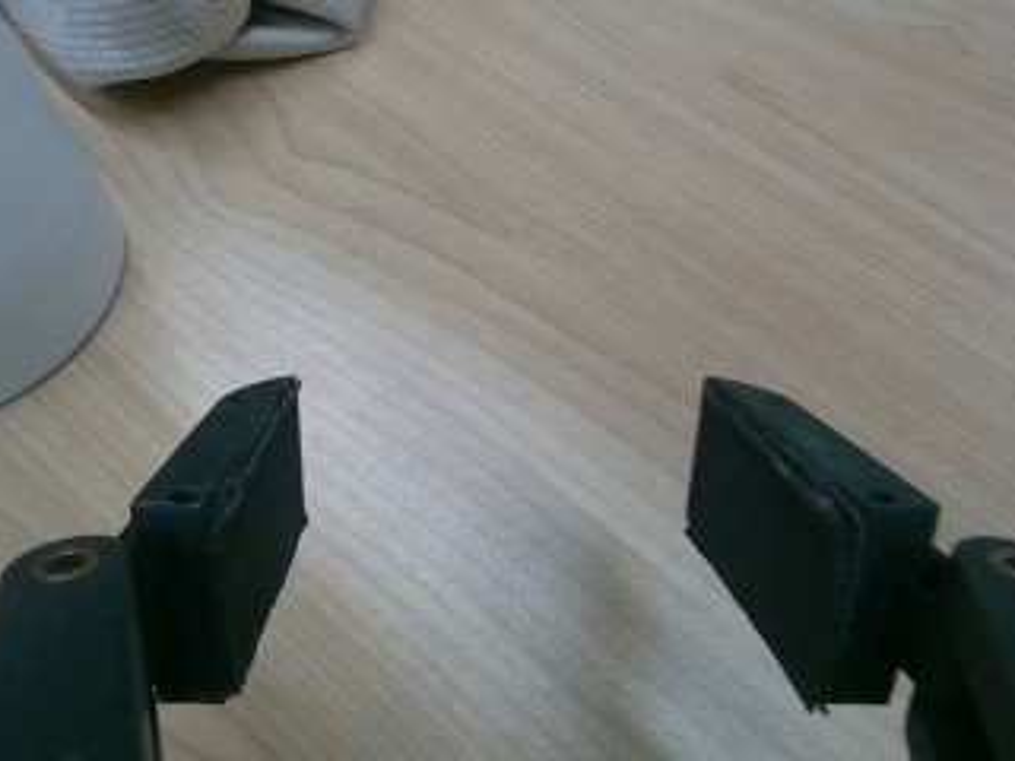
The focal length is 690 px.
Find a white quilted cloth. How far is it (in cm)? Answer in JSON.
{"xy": [115, 39], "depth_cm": 17.8}
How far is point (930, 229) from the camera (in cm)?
17.2
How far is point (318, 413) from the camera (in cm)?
15.1
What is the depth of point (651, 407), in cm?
15.1
